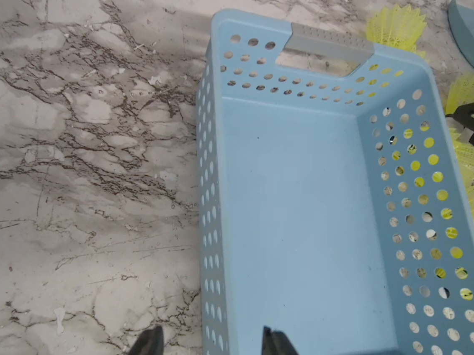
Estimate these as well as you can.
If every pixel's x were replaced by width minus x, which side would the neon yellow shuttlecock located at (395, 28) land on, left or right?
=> left
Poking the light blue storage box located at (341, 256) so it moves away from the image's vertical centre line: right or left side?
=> left
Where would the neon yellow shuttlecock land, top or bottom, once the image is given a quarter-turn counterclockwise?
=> top
